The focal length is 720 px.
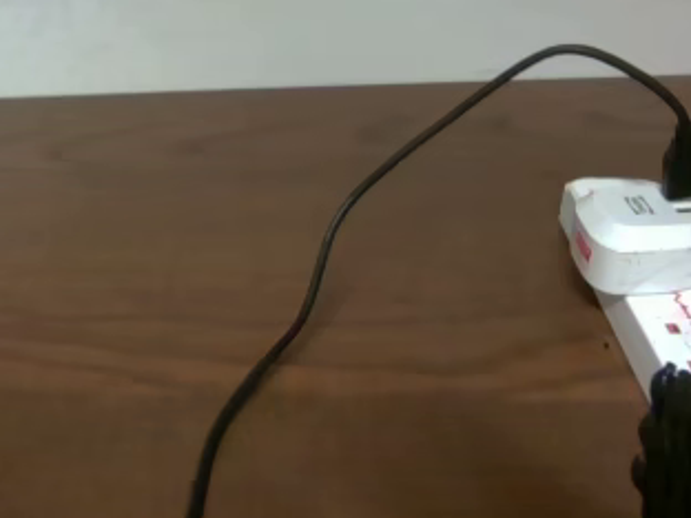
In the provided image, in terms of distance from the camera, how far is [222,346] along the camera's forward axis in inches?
14.05

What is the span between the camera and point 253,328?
0.37 metres

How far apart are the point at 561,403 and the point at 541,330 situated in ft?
0.15

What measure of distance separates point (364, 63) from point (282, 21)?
7.8cm

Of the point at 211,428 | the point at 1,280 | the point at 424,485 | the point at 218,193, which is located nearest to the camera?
the point at 424,485

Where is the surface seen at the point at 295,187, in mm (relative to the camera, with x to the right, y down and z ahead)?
(-34, -48, 479)

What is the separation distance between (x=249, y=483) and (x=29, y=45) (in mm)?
469

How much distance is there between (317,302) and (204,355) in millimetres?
67

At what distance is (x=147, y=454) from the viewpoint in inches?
11.96

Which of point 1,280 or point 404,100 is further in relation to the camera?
point 404,100

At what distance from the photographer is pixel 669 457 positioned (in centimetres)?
9.1

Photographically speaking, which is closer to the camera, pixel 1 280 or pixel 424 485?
pixel 424 485

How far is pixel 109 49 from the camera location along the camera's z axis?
59.4cm

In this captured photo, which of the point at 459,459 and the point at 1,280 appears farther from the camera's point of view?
the point at 1,280

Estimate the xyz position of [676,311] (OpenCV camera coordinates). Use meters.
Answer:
(0.144, 0.022, 0.334)

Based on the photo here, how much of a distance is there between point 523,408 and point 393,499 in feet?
0.24

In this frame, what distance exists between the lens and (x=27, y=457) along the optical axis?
0.990ft

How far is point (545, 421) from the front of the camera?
0.32 m

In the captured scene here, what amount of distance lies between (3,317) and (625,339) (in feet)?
1.03

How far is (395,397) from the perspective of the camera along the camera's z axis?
33.1 cm

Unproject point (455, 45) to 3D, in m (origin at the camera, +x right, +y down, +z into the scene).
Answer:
(0.090, -0.178, 0.597)

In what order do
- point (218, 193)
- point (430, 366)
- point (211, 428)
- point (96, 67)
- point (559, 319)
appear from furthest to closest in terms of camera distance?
point (96, 67) > point (218, 193) > point (559, 319) > point (430, 366) > point (211, 428)

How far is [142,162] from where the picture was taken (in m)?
0.51
